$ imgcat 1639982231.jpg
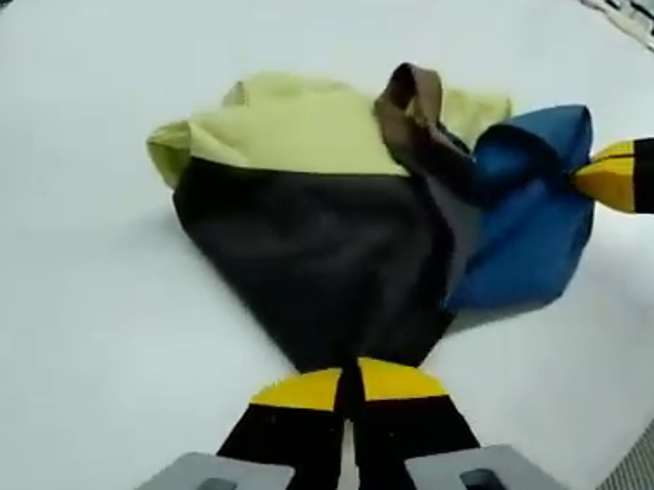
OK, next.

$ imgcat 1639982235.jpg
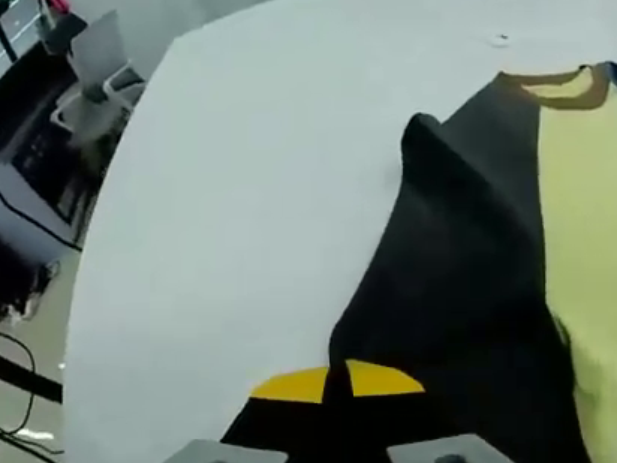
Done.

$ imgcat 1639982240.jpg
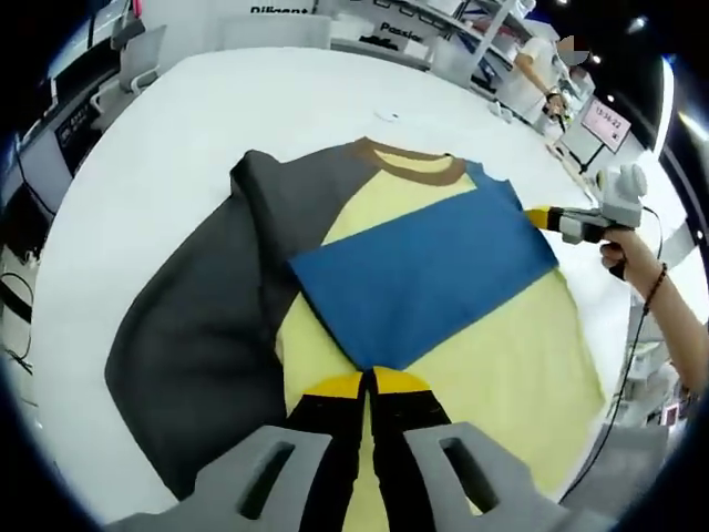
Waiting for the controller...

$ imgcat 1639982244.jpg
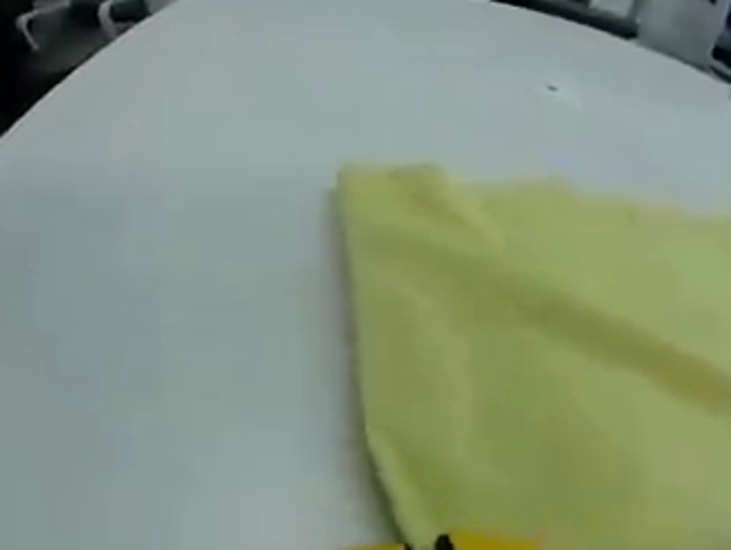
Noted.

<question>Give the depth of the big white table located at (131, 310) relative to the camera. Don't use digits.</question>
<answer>Seven inches</answer>
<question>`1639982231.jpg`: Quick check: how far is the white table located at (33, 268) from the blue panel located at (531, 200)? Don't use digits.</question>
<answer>Eleven inches</answer>
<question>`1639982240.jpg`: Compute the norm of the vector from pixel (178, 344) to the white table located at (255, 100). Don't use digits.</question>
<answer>Twelve inches</answer>
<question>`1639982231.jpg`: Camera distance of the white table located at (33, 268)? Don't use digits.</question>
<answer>Six inches</answer>
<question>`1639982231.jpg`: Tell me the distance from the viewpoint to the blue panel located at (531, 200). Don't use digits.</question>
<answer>Seven inches</answer>
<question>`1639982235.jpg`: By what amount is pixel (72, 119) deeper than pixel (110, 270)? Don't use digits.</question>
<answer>Forty-seven inches</answer>
